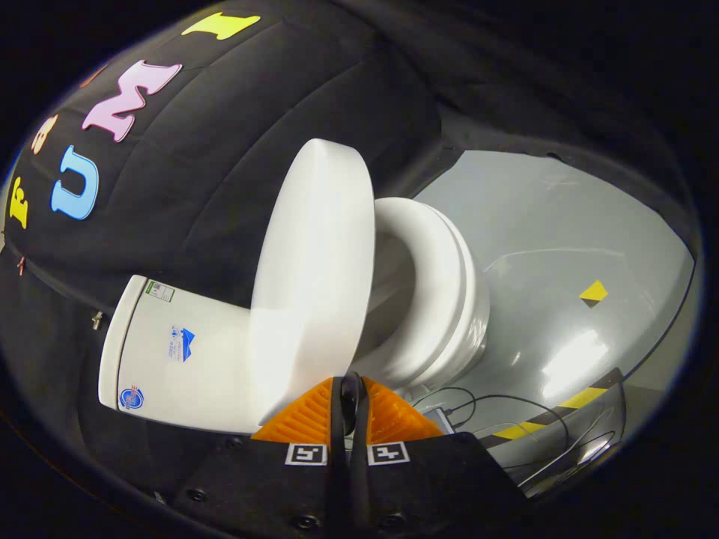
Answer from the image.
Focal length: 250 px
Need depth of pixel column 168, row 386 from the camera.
Looks like 26.7 centimeters.

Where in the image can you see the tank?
column 184, row 352

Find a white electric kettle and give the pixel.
The camera can't see the white electric kettle from here.

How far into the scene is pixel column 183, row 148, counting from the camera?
Its depth is about 50.5 centimeters.

